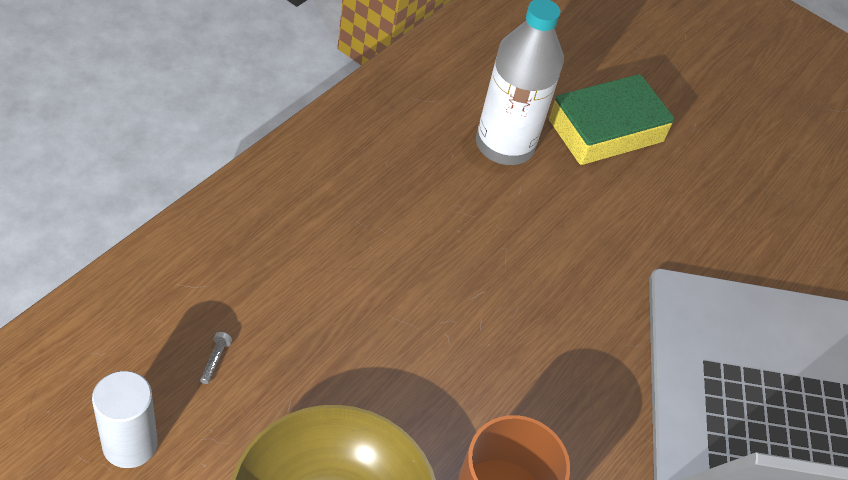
Give me the range from the camera to the sponge @ x=610, y=119.
1: 535 mm
2: 1144 mm
3: 2447 mm
4: 5234 mm
2
Along the viewing direction, how far away is the bottle @ x=521, y=87?
1: 1047 mm
2: 1999 mm
1
Under 700 mm from the camera, the bolt @ x=215, y=355?
1: No
2: Yes
1
